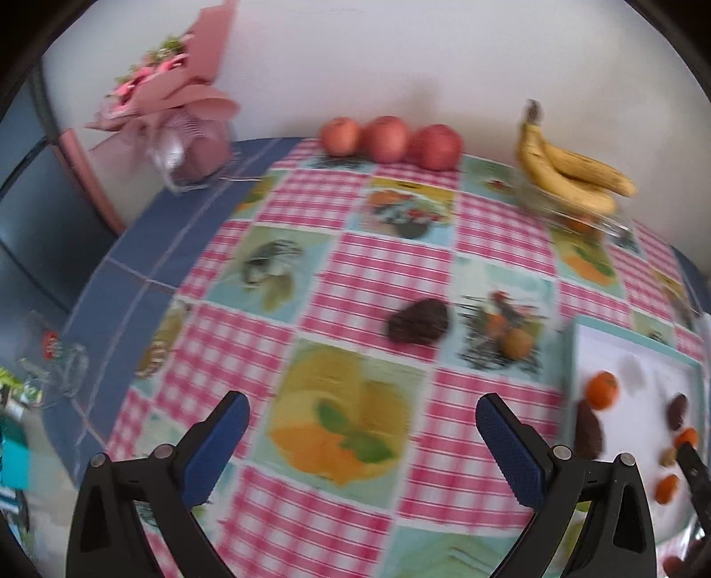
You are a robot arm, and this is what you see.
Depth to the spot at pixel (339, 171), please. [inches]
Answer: roughly 14 inches
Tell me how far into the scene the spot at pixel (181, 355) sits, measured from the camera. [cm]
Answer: roughly 23 centimetres
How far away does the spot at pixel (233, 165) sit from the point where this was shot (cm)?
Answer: roughly 43 centimetres
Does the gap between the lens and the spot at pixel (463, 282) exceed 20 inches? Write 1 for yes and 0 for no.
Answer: 0
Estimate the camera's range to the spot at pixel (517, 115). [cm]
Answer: roughly 29 centimetres
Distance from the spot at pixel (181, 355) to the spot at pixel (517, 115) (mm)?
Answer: roughly 566 millimetres
